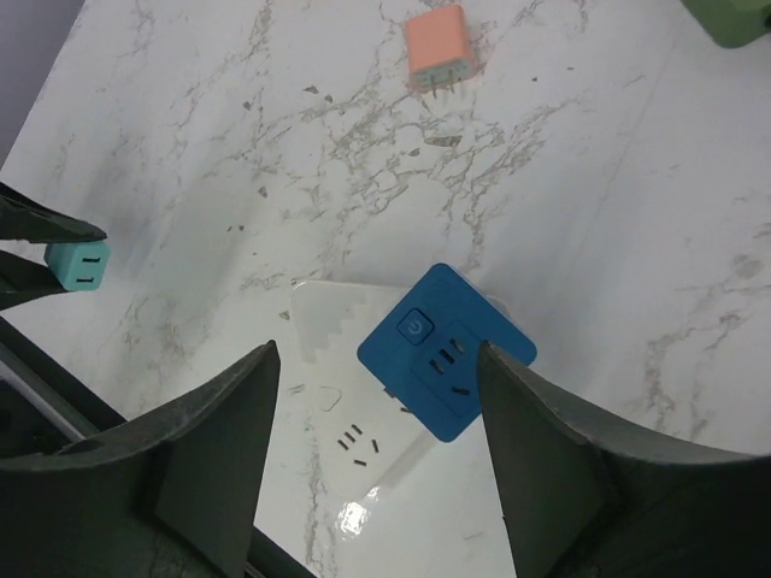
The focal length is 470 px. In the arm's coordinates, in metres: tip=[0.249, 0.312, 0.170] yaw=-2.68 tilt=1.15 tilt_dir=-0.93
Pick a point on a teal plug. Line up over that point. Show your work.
Teal plug: at (78, 264)
Spot straight below the gripper: (433, 370)
Gap right in the image ≈ -0.273 m
Gap up in the image ≈ 0.090 m
Image right, in the arm's axes = (cos(yaw), sin(yaw)) = (cos(-2.68), sin(-2.68)) = (-0.895, -0.445)
Image up, in the arm's axes = (-sin(yaw), cos(yaw)) = (0.445, -0.895)
Move = gap right × image right + gap up × image up = -0.273 × (-0.895, -0.445) + 0.090 × (0.445, -0.895) = (0.284, 0.041) m
Goal = tip + move = (0.249, 0.312) + (0.284, 0.041) = (0.533, 0.353) m
Distance to move = √(0.284² + 0.041²) = 0.287 m
Lined up already (within 0.02 m)? 0.287 ≥ 0.02, so no
